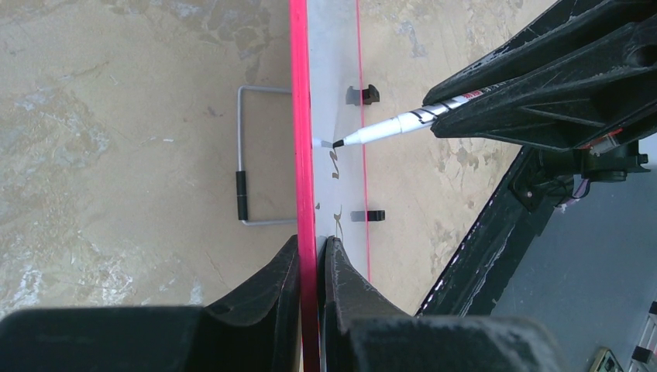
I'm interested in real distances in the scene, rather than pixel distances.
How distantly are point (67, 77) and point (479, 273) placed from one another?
0.561 metres

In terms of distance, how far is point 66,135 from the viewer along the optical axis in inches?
11.72

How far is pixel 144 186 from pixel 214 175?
0.067 metres

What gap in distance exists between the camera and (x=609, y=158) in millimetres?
451

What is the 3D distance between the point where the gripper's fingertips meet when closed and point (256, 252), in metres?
0.238

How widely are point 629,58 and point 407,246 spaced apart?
35.9cm

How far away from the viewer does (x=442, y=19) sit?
49.7cm

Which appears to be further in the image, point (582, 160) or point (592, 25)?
point (582, 160)

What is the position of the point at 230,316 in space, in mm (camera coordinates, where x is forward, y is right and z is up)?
(67, -21, -26)

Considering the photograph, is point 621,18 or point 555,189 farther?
point 555,189

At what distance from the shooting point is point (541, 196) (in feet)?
1.873

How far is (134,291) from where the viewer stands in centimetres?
31.7

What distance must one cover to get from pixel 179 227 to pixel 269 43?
0.227 m

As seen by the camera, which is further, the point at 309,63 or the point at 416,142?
the point at 416,142

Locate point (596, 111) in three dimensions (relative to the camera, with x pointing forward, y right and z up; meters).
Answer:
(0.158, 0.126, 0.037)

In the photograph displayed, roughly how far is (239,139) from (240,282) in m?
0.155

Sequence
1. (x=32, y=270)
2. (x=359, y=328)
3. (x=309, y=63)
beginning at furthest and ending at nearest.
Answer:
(x=32, y=270), (x=309, y=63), (x=359, y=328)

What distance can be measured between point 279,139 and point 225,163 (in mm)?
67

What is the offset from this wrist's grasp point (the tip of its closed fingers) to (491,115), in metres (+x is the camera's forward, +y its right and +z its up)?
(0.003, 0.080, 0.058)

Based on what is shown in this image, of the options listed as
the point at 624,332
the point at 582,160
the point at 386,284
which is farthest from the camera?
the point at 624,332

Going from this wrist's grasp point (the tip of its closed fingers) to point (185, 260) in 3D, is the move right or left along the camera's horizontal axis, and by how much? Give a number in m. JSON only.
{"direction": "left", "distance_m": 0.143}

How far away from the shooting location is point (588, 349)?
2.034ft

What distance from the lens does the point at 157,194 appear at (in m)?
0.328

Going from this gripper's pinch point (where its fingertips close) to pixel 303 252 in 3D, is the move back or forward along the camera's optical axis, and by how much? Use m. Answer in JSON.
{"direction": "back", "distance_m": 0.035}

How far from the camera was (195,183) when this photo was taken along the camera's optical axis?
1.127 feet

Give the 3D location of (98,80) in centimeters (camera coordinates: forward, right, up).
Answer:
(30.9, -22.2, 10.2)

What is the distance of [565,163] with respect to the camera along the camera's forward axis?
522 mm
